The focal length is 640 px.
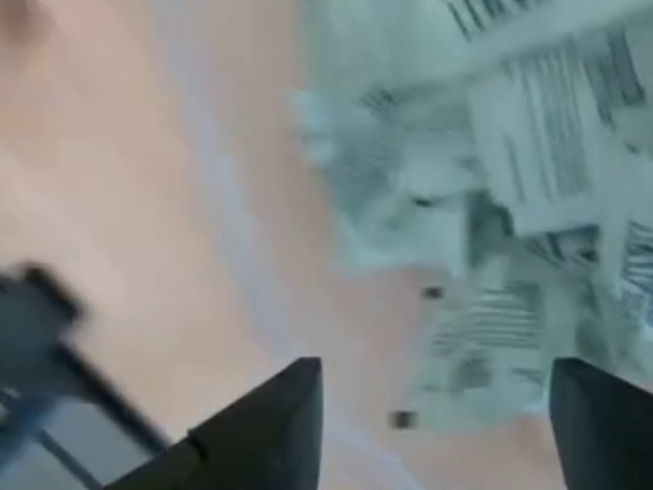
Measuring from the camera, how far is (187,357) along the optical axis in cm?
21.8

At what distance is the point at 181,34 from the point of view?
159 mm

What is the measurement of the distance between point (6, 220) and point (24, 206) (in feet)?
0.039

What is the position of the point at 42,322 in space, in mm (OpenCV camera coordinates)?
(-100, 28, 232)

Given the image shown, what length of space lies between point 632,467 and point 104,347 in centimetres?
19.6

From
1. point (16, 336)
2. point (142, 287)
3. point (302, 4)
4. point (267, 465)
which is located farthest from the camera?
point (16, 336)

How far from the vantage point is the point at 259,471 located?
0.069 m

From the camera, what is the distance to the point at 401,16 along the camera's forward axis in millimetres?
115

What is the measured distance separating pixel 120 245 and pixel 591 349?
14.2cm

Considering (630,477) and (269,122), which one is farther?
(269,122)

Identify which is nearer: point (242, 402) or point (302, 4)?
point (242, 402)

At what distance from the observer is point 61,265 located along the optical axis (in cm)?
21.9

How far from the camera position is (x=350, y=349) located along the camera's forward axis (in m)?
0.187

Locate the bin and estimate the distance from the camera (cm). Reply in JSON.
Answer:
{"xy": [371, 340], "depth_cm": 18.2}

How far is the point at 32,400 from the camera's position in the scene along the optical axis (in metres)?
0.264

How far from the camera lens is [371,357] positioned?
7.29 inches

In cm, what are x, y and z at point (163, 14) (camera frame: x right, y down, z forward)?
(-3.9, -5.5, 15.9)

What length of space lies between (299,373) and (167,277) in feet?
0.375
